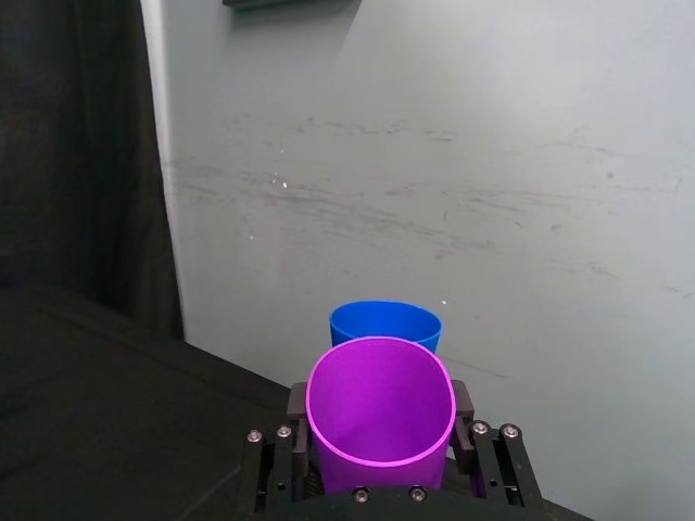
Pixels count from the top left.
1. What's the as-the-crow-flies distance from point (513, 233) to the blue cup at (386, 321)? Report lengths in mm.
369 millimeters
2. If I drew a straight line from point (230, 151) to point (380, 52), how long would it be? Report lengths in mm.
365 millimeters
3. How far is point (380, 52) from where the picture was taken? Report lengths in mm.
627 millimeters
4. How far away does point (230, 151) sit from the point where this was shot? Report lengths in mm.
844 millimeters
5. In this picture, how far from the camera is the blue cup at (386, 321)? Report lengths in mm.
273 millimeters
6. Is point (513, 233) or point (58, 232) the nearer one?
point (513, 233)
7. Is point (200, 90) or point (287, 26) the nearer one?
point (287, 26)
